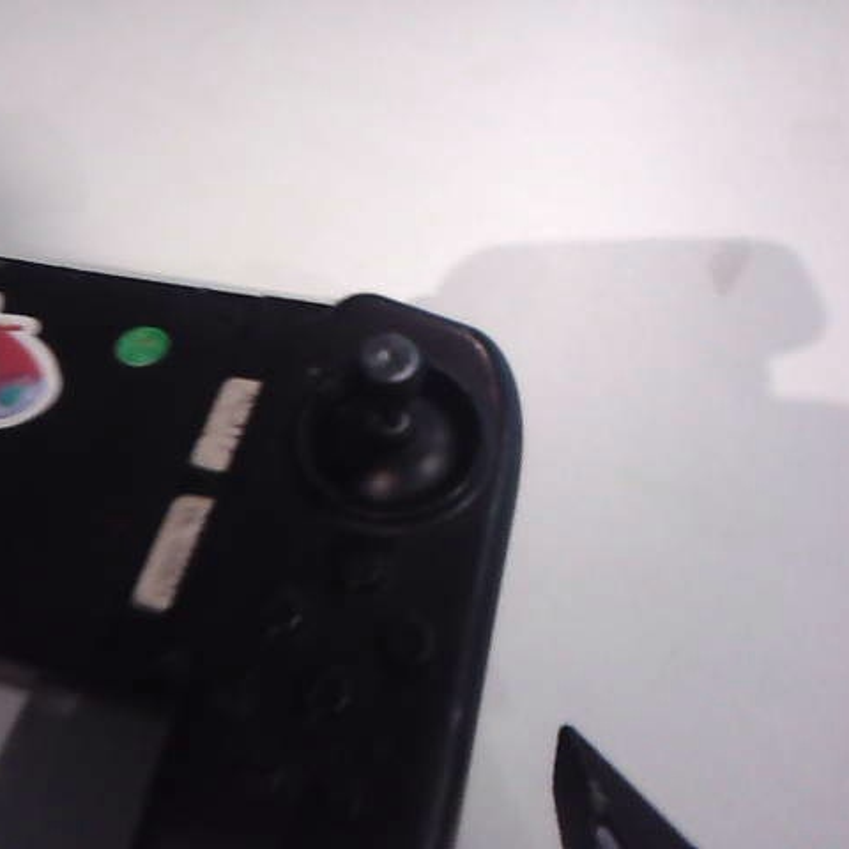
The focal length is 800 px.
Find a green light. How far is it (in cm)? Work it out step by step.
Pixel: (144, 345)
Endpoints: (115, 346), (168, 346)
Size in the image = 168 − 115 = 53 px
Physical size ≈ 1.0 cm
Depth = focal length × physical size ÷ size in the image = 800 × 1.0 ÷ 53 = 15.1 cm
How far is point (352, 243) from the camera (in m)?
0.199
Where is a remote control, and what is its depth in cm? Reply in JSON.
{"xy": [225, 504], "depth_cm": 12.8}
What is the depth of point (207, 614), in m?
0.117
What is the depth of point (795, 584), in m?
0.142
